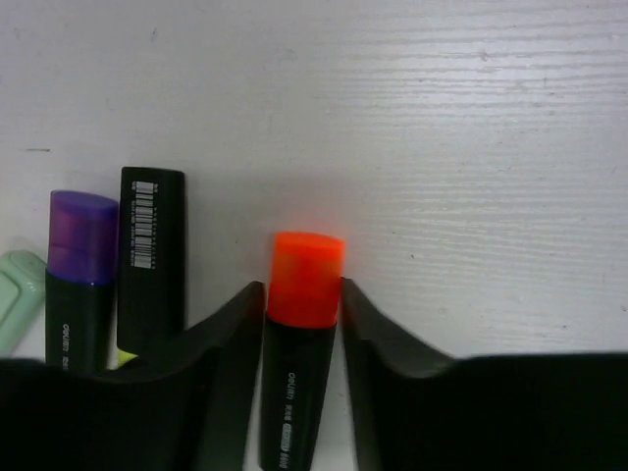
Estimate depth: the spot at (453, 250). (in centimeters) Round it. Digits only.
14
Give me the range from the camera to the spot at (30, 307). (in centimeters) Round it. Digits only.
16
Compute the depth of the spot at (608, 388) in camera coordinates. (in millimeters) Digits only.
32
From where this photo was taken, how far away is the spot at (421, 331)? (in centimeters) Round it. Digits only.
15
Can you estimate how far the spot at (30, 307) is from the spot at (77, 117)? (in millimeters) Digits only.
80
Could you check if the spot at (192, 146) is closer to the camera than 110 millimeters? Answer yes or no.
no
